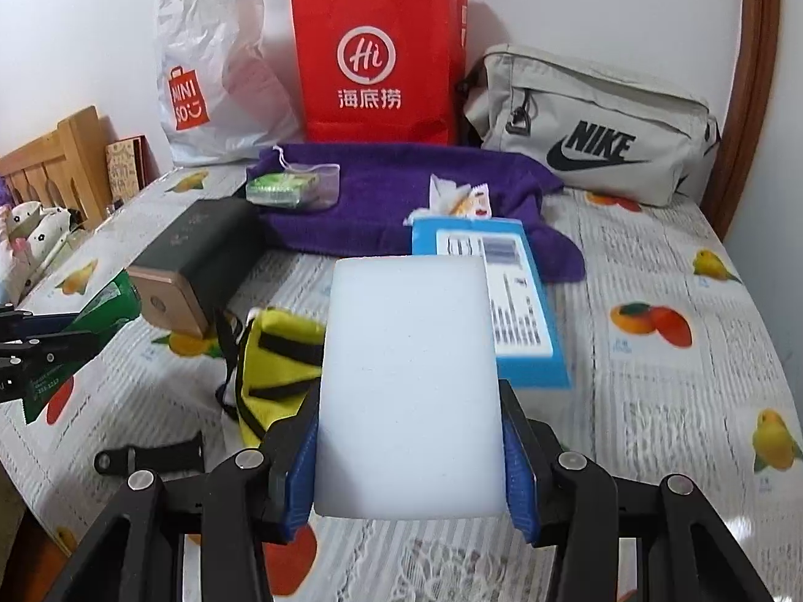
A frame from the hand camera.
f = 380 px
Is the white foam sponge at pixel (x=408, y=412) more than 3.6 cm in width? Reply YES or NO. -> YES
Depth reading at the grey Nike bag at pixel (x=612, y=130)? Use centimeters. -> 40.6 cm
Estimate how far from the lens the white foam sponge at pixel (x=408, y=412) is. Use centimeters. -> 9.3 cm
